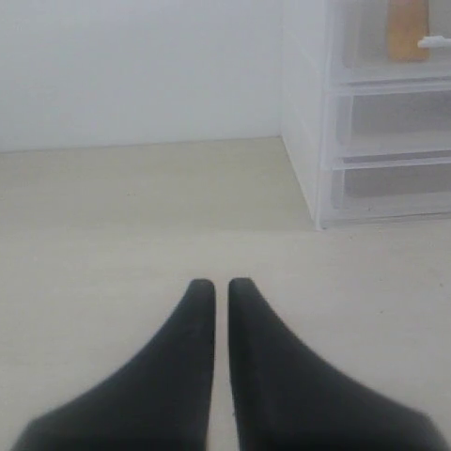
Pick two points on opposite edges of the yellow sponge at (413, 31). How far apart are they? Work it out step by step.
True size ~ 3.4 cm
Opposite edges: (387, 31), (428, 31)
Apparent size = 428 - 387 = 41 px
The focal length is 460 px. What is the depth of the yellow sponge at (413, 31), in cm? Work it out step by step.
Distance from the camera = focal length * true size / apparent size = 460 * 3.4 / 41 = 38.1 cm
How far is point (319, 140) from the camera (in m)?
0.44
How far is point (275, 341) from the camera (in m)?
0.08
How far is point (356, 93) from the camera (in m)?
0.41
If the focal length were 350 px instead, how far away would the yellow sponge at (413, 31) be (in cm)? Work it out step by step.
Distance from the camera = focal length * true size / apparent size = 350 * 3.4 / 41 = 29.0 cm
